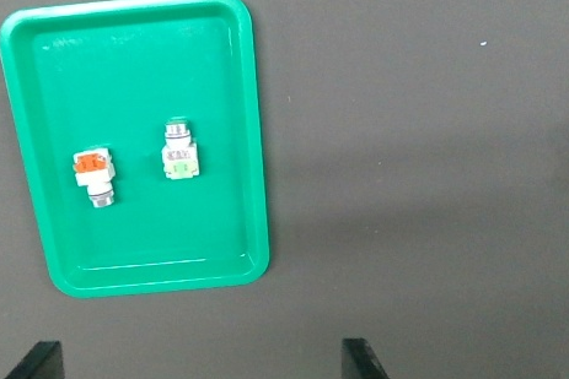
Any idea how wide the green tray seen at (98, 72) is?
262 mm
